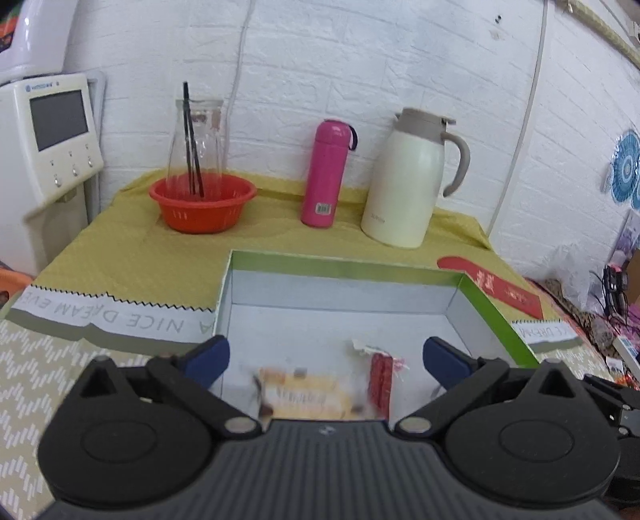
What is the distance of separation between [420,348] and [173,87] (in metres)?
0.605

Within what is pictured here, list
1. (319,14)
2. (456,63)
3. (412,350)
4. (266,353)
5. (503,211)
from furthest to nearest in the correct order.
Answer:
(503,211)
(456,63)
(319,14)
(412,350)
(266,353)

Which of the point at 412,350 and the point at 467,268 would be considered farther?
the point at 467,268

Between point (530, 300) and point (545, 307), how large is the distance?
42 mm

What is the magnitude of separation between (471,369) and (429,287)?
26.5 cm

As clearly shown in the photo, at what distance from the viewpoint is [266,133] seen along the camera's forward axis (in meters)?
0.525

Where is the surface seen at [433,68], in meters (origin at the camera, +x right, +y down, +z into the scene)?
(0.215, -0.410, 0.493)

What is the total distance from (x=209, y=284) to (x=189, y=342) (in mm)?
98

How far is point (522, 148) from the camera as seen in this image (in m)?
0.599

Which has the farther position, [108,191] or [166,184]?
[108,191]

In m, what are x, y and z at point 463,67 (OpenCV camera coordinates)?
(0.290, -0.432, 0.493)

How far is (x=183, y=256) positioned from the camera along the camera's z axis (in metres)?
0.375

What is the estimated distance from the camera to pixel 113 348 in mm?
218

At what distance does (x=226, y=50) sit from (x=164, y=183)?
0.276m

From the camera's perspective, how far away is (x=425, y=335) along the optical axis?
0.336 metres

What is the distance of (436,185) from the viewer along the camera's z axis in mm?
512

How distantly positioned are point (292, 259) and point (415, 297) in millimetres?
157

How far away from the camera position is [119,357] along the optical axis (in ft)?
0.699

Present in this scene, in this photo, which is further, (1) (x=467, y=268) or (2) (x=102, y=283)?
(1) (x=467, y=268)

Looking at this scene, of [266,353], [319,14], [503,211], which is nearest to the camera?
[266,353]

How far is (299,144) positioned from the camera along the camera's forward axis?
21.52 inches

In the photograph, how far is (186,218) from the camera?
0.407 meters

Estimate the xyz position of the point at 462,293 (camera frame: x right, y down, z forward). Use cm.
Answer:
(16.6, 3.4, 34.9)
